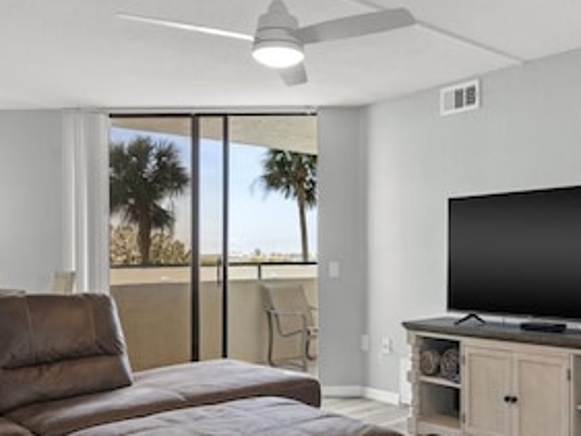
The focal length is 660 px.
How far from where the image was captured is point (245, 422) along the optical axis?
8.32 ft

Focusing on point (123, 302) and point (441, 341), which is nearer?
point (441, 341)

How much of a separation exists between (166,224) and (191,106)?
109 cm

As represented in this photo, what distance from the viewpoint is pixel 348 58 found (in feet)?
14.0

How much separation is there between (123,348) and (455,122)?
274cm

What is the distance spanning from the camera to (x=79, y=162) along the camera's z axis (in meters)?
6.10

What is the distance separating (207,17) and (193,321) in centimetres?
313

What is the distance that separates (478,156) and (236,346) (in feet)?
9.99

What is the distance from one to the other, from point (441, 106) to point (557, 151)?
1086mm

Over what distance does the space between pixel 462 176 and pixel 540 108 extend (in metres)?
0.78

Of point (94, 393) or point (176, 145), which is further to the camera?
point (176, 145)

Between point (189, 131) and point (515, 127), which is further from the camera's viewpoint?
point (189, 131)

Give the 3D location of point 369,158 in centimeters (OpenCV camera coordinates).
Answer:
(67, -49, 552)

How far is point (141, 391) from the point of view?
3052 millimetres

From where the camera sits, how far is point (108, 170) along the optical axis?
618 centimetres

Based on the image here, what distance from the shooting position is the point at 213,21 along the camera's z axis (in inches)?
146

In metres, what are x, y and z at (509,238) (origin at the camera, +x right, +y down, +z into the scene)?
(1.34, 0.13, 3.89)

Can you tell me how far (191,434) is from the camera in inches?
94.5

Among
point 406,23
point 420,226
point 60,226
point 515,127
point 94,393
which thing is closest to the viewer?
point 406,23

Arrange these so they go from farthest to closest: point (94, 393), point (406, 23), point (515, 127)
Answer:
point (515, 127)
point (94, 393)
point (406, 23)

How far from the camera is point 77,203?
6109mm

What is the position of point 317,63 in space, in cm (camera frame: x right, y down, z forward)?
(19, -99, 437)

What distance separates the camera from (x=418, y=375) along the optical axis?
164 inches
